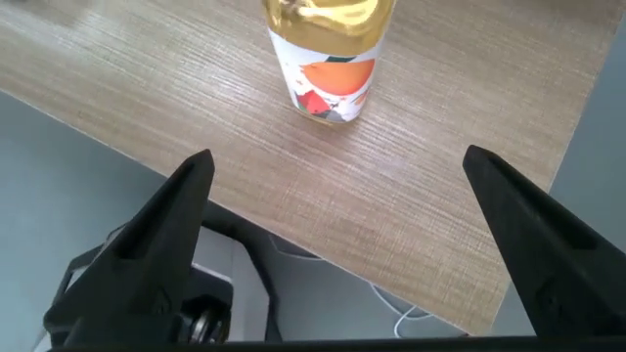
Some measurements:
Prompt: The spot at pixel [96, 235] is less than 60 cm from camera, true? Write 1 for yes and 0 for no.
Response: 0

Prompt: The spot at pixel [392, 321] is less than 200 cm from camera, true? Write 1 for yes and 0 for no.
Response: 1

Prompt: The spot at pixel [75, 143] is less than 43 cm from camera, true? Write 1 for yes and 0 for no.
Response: 0

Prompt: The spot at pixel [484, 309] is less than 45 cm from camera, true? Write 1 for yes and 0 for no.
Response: 1

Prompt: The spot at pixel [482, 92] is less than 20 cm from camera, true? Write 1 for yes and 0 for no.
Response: 0

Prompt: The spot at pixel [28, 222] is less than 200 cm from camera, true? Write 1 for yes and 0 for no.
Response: 1

